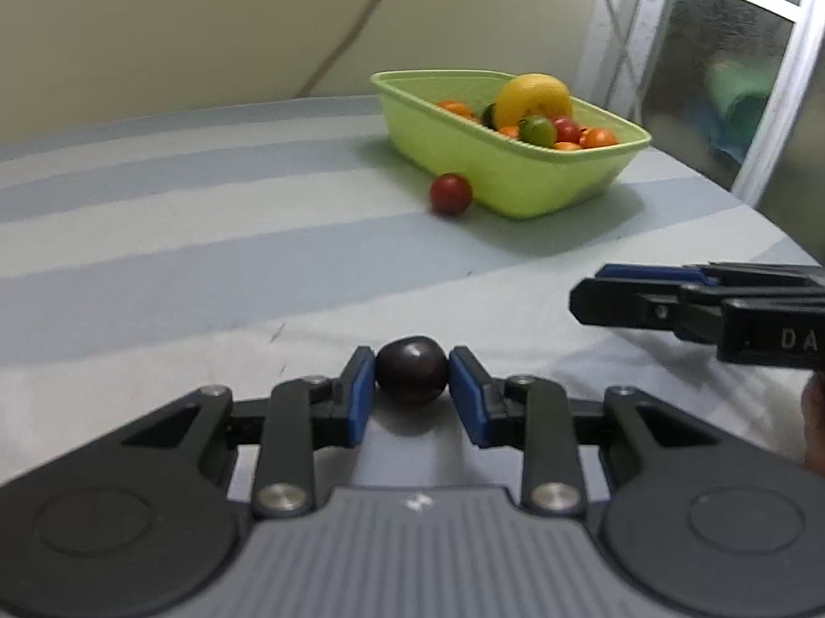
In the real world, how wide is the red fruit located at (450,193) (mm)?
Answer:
Approximately 26 millimeters.
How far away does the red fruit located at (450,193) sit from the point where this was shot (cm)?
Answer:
Approximately 27.2 centimeters.
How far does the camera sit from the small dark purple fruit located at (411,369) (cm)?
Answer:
Approximately 14.3 centimeters.
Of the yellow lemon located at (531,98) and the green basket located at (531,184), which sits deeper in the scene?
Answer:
The yellow lemon.
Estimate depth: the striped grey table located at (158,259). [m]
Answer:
Approximately 0.203 meters.
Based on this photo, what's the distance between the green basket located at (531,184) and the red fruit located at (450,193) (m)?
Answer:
Approximately 0.048 meters.
